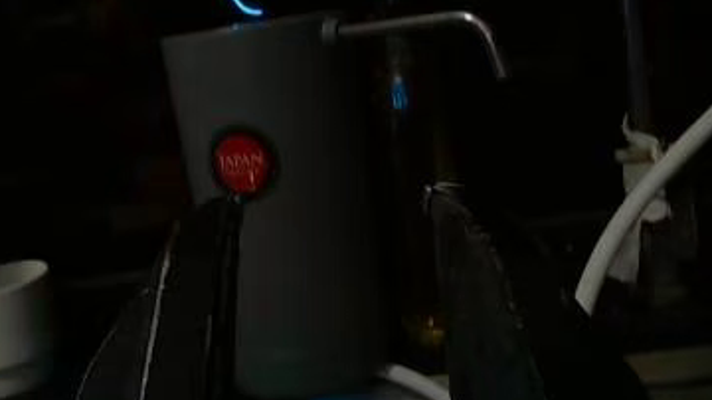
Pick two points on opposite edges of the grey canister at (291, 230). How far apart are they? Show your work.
True span ≈ 24.7 cm
Opposite edges: (253, 23), (322, 393)
Span in pixels = √((322 − 253)² + (393 − 23)²) = 376 px
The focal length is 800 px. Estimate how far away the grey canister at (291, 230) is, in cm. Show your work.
Distance = focal length × true span / span in pixels = 800 × 24.7 / 376 = 52.6 cm
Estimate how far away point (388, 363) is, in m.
0.544
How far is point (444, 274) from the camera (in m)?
0.102
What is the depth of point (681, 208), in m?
0.511
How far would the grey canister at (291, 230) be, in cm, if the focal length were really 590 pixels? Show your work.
Distance = focal length × true span / span in pixels = 590 × 24.7 / 376 = 38.8 cm
